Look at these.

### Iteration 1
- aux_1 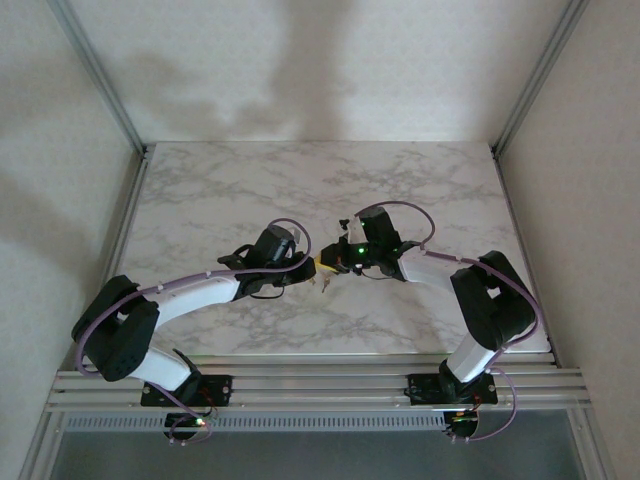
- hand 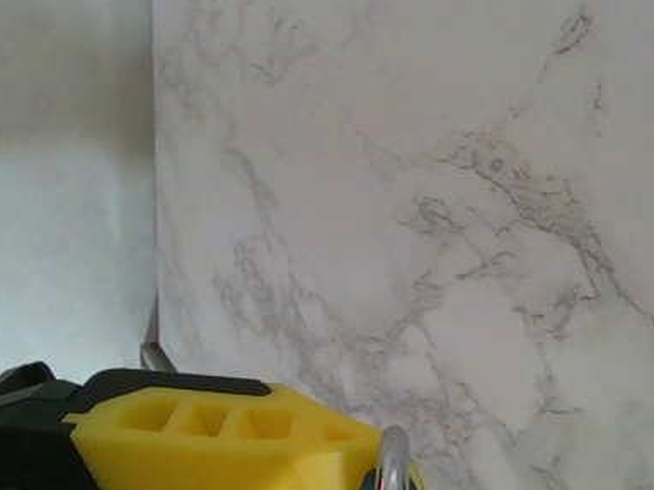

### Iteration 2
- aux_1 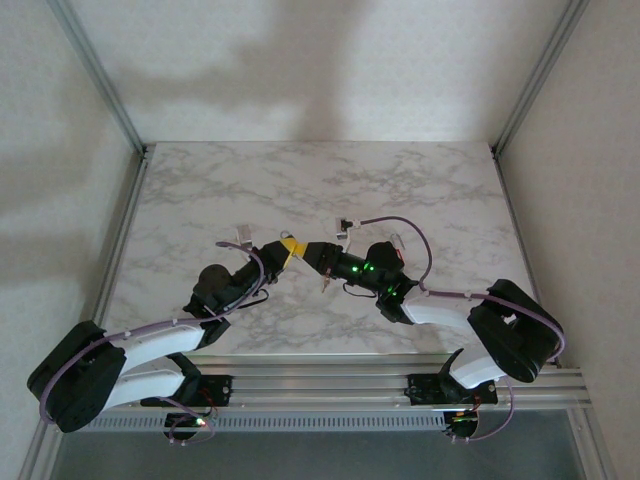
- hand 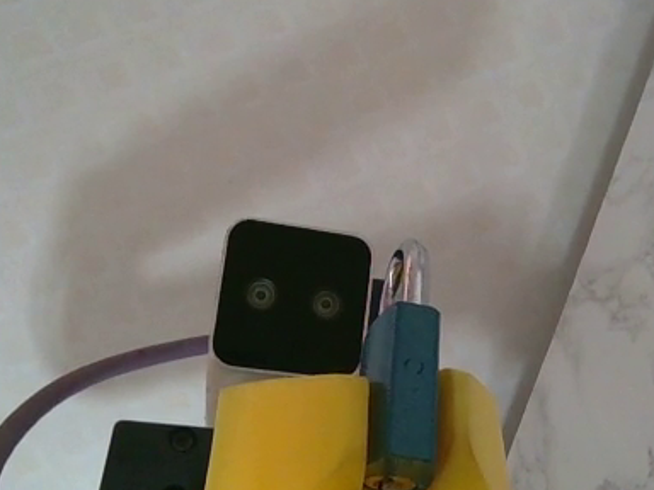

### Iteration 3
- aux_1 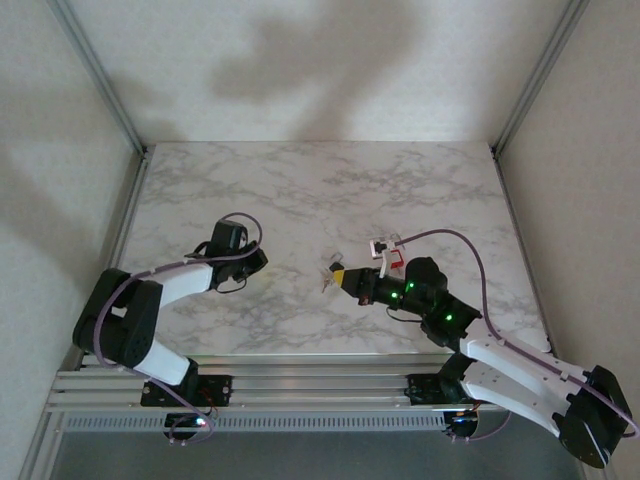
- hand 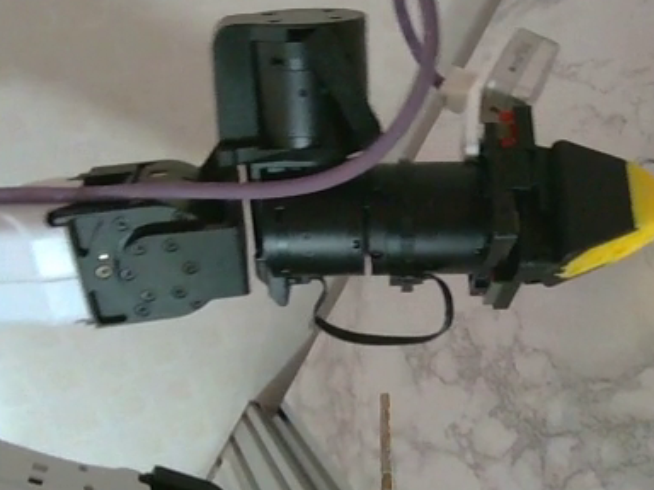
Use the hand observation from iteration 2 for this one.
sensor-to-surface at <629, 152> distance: 57.5 centimetres
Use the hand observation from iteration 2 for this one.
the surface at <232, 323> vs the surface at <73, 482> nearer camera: the surface at <232, 323>
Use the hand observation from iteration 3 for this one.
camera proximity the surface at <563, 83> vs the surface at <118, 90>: the surface at <563, 83>
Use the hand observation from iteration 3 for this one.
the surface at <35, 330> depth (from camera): 67.9 centimetres
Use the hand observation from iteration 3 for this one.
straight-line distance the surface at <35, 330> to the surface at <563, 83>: 54.2 centimetres
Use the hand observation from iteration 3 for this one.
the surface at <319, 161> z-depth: 29.2 centimetres
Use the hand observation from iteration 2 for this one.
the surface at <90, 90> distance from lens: 63.5 centimetres
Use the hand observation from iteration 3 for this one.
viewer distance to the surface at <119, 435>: 72.3 centimetres
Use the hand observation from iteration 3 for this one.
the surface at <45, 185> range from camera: 31.0 centimetres
